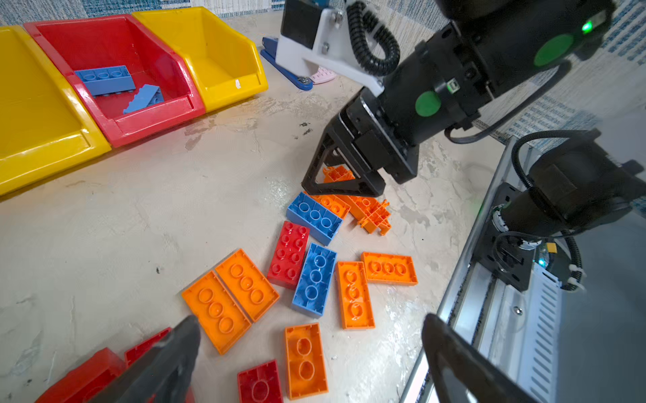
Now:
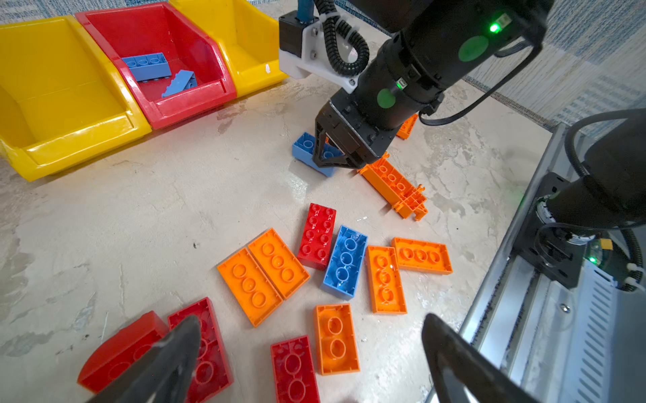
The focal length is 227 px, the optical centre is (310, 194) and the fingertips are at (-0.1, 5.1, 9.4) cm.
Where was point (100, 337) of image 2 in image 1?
[45, 381]
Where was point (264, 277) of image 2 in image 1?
[232, 300]
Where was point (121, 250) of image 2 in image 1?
[73, 280]
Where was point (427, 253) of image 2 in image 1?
[394, 265]
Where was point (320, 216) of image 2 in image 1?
[292, 235]
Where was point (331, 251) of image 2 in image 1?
[301, 269]
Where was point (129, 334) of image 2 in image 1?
[80, 375]
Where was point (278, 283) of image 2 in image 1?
[247, 306]
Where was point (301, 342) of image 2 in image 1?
[269, 367]
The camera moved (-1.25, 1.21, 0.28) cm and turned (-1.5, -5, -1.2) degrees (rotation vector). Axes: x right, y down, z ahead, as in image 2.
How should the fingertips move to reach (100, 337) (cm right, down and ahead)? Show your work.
Match in image 1: (45, 381)
Lens distortion: small, but non-square pixels can throw off triangulation
Estimated depth ≈ 18.7 cm
Right of the camera ≈ -17.4 cm
Down from the camera ≈ 11.2 cm
Offset = (right, down, depth) - fingertips = (-17.4, 11.2, 18.7) - (-0.1, 5.1, 9.4) = (-17.3, 6.1, 9.3) cm
Is that point where the fingertips would close? no
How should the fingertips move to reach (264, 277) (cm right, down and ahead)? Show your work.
Match in image 1: (232, 300)
Lens distortion: small, but non-square pixels can throw off triangulation
Estimated depth ≈ 22.2 cm
Right of the camera ≈ -4.5 cm
Down from the camera ≈ 7.7 cm
Offset = (right, down, depth) - fingertips = (-4.5, 7.7, 22.2) - (-0.1, 5.1, 9.4) = (-4.4, 2.6, 12.8) cm
Is that point where the fingertips would close? no
